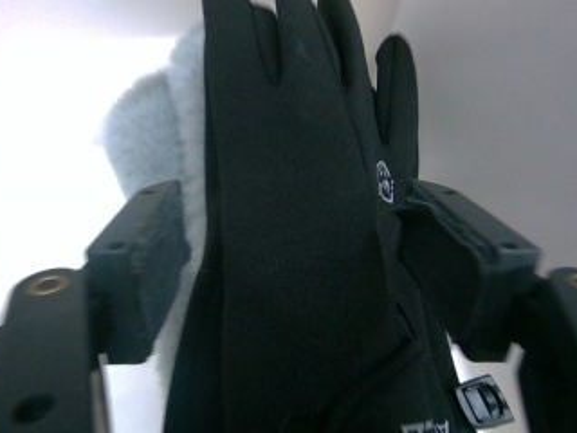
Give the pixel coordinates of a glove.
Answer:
[291,181]

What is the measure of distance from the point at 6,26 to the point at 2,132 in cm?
6.2

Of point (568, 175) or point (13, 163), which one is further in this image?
point (568, 175)

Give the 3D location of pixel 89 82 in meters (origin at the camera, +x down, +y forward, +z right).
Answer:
(-0.072, 0.202, -0.106)

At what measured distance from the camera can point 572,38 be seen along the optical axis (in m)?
0.293

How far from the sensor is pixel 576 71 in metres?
0.285

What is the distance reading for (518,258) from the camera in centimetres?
7.6

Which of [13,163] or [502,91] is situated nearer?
[13,163]

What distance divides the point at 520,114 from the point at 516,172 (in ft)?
0.139

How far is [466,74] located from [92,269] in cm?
26.6

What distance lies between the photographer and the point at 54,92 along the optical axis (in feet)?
0.645

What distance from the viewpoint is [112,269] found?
7.3cm

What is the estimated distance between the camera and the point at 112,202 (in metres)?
0.190

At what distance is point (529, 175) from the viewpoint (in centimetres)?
25.3

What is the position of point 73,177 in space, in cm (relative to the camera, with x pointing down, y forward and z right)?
(-1.9, 18.9, -10.7)

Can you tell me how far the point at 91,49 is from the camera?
8.16 inches

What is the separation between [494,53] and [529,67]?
0.027 meters

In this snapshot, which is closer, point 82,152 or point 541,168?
point 82,152
